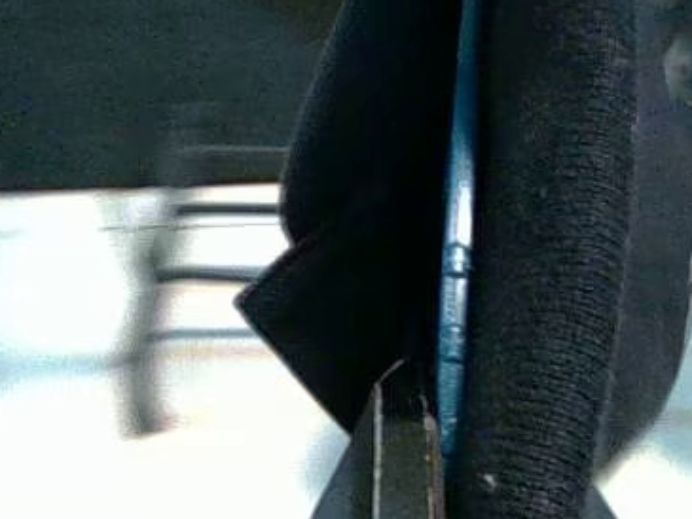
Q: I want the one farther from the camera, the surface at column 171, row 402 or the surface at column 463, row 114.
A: The surface at column 171, row 402 is deeper.
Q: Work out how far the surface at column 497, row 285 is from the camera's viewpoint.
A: 0.076 meters, roughly.
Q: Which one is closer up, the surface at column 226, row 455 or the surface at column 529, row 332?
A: It's the surface at column 529, row 332.
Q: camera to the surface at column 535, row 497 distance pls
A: The depth is 0.065 meters.
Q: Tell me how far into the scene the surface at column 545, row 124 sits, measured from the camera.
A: 0.081 meters.
